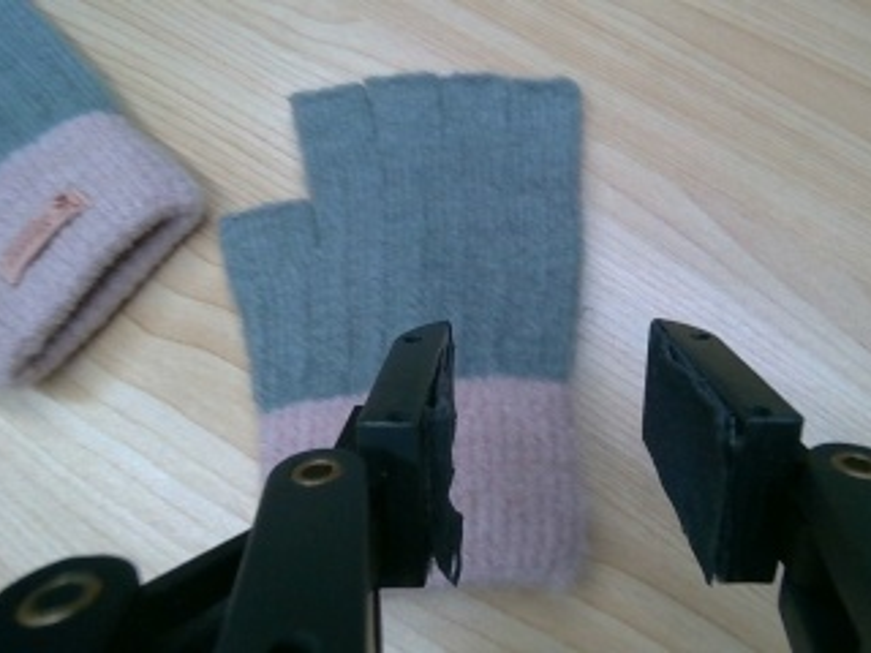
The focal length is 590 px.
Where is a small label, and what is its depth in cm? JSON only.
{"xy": [69, 202], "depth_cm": 17.1}
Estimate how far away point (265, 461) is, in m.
0.165
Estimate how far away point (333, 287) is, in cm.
18.0
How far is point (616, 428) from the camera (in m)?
0.165
